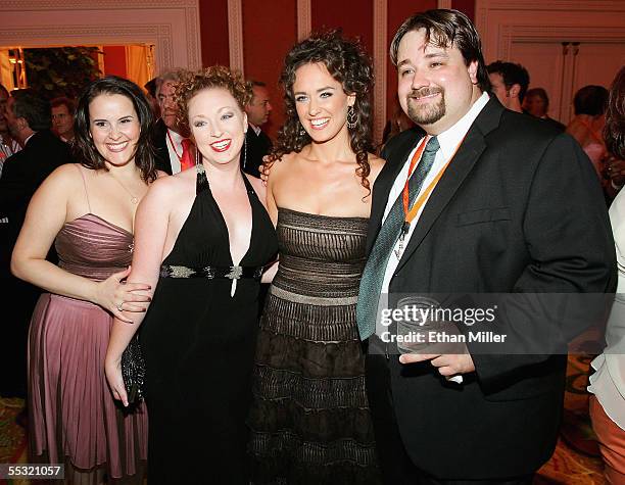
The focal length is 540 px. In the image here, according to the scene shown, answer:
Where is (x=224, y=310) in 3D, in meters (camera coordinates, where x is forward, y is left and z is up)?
(2.17, 0.35, -0.27)

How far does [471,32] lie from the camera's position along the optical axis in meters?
1.67

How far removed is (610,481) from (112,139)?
2078mm

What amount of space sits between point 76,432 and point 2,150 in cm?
327

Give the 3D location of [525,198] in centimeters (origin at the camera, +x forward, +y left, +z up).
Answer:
(141, -55, 11)

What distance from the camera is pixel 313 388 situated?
218cm

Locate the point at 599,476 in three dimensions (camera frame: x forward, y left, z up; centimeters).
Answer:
(278, -147, -120)

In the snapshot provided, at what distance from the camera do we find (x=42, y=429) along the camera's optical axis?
7.32 feet

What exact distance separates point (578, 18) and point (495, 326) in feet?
23.6

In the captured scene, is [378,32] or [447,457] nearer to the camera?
[447,457]

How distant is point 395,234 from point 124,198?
3.77 ft

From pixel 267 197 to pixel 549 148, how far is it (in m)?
1.29

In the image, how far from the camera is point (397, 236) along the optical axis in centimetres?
169

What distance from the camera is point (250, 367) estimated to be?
2.29 metres

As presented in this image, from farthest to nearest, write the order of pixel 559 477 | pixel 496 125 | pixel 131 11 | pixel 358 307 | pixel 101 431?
pixel 131 11, pixel 559 477, pixel 101 431, pixel 358 307, pixel 496 125

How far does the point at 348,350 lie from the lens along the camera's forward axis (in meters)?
2.18

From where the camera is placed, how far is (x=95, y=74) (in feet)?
29.2

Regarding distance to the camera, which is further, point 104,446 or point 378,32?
point 378,32

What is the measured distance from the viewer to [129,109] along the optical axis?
2168 mm

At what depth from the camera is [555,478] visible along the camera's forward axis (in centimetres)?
277

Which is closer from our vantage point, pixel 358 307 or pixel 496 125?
pixel 496 125

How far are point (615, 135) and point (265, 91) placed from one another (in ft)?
14.6

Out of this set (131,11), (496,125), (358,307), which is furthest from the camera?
(131,11)
